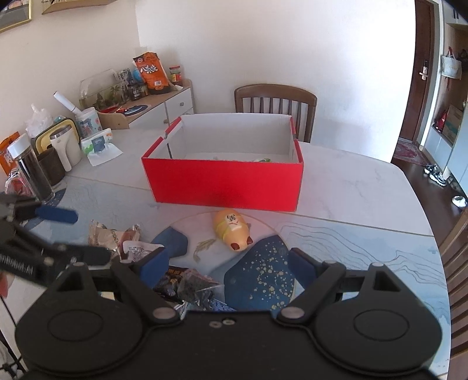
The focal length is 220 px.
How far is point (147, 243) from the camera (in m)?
0.356
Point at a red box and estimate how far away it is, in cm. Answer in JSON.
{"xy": [204, 162], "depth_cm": 34.0}
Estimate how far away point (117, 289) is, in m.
0.078
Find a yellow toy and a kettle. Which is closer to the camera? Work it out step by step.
Yellow toy: at (231, 229), depth ~ 31.3 cm
Kettle: at (64, 140), depth ~ 52.0 cm
Depths: 31.3 < 52.0
Closer to the camera: yellow toy
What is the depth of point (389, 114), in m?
0.904
